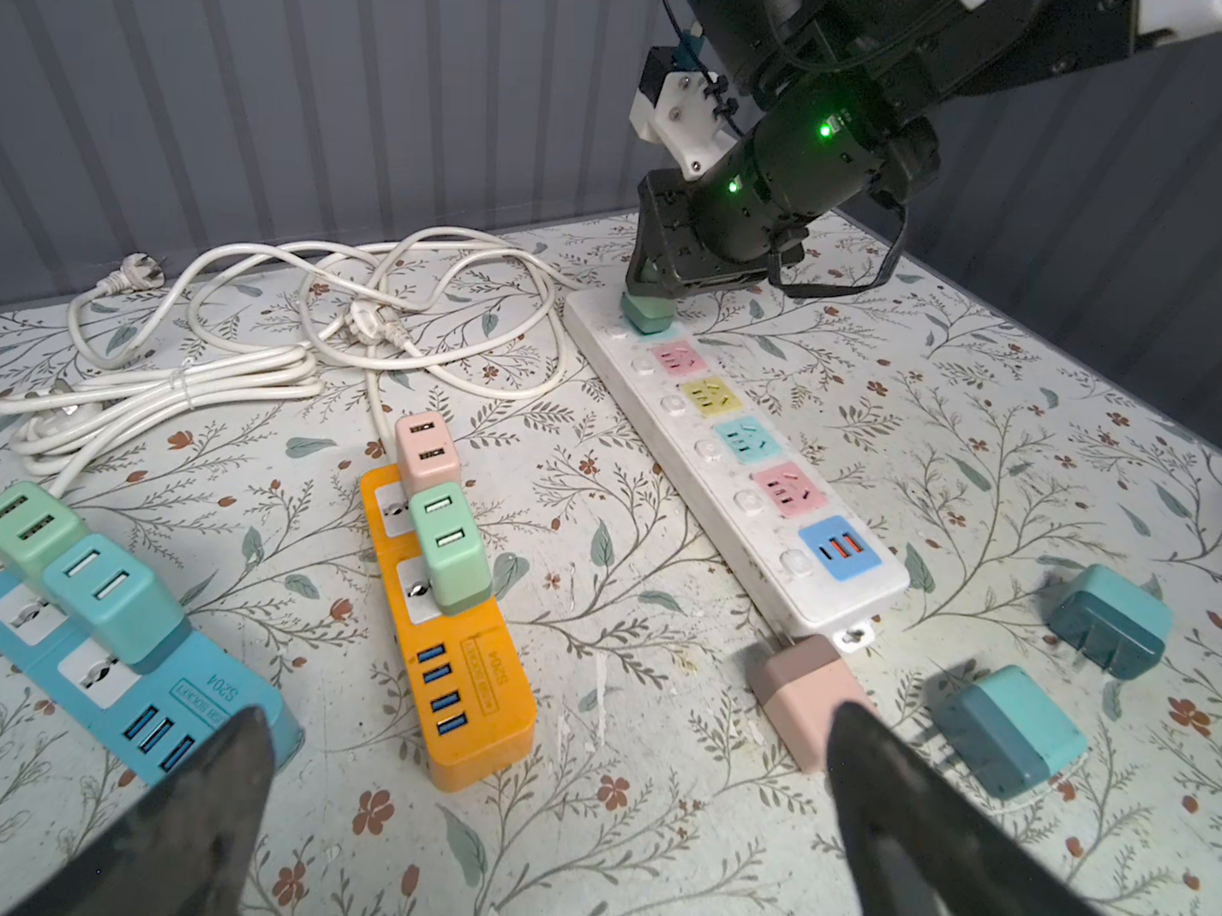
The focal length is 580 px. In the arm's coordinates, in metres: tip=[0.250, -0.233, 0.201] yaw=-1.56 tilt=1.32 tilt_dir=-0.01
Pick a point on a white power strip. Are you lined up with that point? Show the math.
White power strip: pixel (818, 573)
Where the gripper would land, going straight down: below the picture
Offset right in the picture ≈ 0.154 m
Offset up in the picture ≈ 0.133 m
Picture right, in the arm's axes = (cos(yaw), sin(yaw)) = (cos(-1.56), sin(-1.56)) = (0.011, -1.000)
Picture up, in the arm's axes = (-sin(yaw), cos(yaw)) = (1.000, 0.011)
Move = offset right × picture right + offset up × picture up = 0.154 × (0.011, -1.000) + 0.133 × (1.000, 0.011) = (0.135, -0.153) m
New position = tip + move = (0.250, -0.233) + (0.135, -0.153) = (0.385, -0.386) m
Distance to move = √(0.135² + (-0.153)²) = 0.204 m
Lined up (within 0.02 m)? 0.204 ≥ 0.02, so no
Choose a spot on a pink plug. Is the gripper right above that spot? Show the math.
Pink plug: pixel (430, 466)
Where the gripper would land, going straight down: below the picture
Offset right in the picture ≈ -0.046 m
Offset up in the picture ≈ 0.160 m
Picture right, in the arm's axes = (cos(yaw), sin(yaw)) = (cos(-1.56), sin(-1.56)) = (0.011, -1.000)
Picture up, in the arm's axes = (-sin(yaw), cos(yaw)) = (1.000, 0.011)
Move = offset right × picture right + offset up × picture up = -0.046 × (0.011, -1.000) + 0.160 × (1.000, 0.011) = (0.159, 0.048) m
New position = tip + move = (0.250, -0.233) + (0.159, 0.048) = (0.409, -0.185) m
Distance to move = √(0.159² + 0.048²) = 0.166 m
Lined up (within 0.02 m)? 0.166 ≥ 0.02, so no
